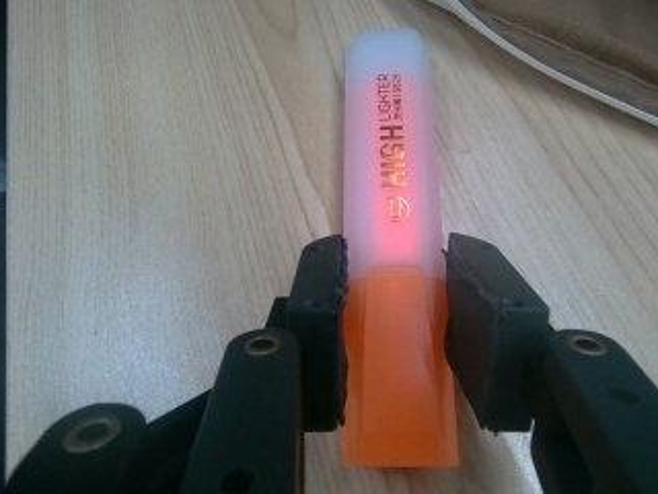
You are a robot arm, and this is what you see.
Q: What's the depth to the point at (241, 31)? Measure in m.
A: 0.160 m
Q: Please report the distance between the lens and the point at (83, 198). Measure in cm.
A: 13.8 cm
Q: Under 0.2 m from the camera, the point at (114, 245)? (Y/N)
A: Y
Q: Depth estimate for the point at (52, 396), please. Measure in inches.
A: 4.5 in
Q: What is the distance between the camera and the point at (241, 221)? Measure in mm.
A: 128 mm
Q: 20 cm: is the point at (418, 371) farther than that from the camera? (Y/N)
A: N
